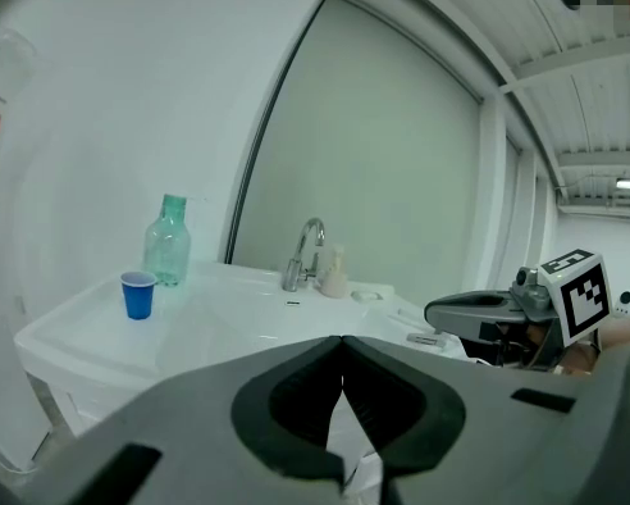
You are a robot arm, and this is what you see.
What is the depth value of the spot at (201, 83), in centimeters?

50.3 centimeters

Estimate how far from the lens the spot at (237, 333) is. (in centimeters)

38.1 centimeters

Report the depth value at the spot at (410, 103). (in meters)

0.888 meters

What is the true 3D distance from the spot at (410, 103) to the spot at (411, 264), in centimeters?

99.7 centimeters

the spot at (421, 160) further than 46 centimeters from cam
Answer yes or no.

yes

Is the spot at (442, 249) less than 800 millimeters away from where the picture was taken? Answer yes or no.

no

